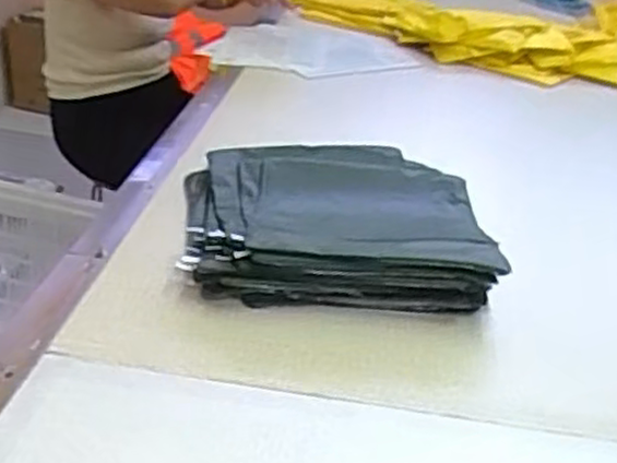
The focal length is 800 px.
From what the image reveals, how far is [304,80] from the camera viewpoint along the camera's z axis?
1512mm

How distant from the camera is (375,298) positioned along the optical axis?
2.641ft

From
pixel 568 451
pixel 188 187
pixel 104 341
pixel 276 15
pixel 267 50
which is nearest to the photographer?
pixel 568 451

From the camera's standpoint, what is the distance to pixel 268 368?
0.71 m

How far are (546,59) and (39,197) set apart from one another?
3.754 feet

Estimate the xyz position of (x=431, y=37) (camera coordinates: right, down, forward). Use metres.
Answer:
(0.264, -0.414, 1.711)

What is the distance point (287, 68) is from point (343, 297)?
2.799 feet

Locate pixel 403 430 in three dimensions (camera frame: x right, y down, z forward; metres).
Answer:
(0.078, 0.164, 0.660)

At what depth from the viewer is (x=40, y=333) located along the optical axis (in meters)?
0.73

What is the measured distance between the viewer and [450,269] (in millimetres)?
806

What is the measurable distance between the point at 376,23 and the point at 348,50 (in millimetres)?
258

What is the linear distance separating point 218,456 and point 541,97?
1116mm

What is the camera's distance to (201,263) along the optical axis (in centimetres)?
80.3

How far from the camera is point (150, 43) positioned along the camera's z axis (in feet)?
5.85

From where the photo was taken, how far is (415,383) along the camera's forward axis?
2.342 feet

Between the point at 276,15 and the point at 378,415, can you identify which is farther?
the point at 276,15

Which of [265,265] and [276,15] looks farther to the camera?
[276,15]

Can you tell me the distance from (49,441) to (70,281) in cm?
22.6

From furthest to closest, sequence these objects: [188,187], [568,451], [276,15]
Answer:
[276,15] > [188,187] > [568,451]

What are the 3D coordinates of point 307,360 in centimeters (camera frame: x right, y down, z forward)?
(-0.1, 11.6, 72.2)

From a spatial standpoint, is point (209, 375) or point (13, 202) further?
point (13, 202)

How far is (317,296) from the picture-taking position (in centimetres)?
79.9

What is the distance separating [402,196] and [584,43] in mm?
1056
